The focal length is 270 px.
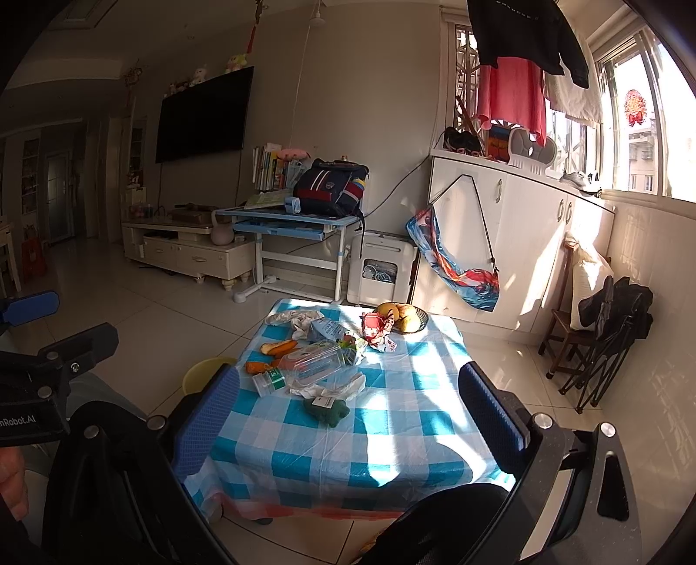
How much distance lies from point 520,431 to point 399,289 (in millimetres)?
1503

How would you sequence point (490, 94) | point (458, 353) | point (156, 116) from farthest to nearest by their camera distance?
point (156, 116)
point (490, 94)
point (458, 353)

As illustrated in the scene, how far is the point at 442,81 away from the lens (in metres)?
1.21

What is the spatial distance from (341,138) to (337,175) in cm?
48.7

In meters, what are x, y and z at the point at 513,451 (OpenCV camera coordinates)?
(0.052, 0.050, 0.061)

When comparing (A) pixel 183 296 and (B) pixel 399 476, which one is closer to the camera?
(B) pixel 399 476

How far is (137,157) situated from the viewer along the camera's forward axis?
212.1cm

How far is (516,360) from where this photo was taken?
4.088 ft

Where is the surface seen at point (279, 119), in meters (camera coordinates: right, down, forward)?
(-0.487, -1.230, 1.562)

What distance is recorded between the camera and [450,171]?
3.981 ft

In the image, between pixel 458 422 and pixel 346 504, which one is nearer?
pixel 346 504

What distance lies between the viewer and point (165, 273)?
1937 millimetres

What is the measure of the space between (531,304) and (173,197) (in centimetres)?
310.6

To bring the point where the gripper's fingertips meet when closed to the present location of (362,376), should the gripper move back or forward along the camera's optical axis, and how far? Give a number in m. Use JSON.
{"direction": "forward", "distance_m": 0.261}

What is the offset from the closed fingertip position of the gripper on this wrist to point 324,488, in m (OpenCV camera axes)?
(-0.035, 0.242, 0.174)

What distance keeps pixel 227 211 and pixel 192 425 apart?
150.3 cm

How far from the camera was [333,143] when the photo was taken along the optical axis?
1.55 metres

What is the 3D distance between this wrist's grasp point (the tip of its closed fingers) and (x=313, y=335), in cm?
43.7

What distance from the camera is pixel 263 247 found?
194.3 cm

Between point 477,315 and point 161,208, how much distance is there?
3.05 meters

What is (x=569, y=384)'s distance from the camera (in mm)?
979

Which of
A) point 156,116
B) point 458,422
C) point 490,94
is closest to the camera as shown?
point 458,422

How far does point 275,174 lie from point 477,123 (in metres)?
1.42

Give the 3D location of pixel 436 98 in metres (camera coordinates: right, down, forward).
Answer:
(0.544, -1.192, 1.259)

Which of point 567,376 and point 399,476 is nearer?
point 399,476

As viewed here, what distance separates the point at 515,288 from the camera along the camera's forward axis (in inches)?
51.97

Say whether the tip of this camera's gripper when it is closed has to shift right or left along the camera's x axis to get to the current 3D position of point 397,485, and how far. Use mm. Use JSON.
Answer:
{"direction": "right", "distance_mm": 66}
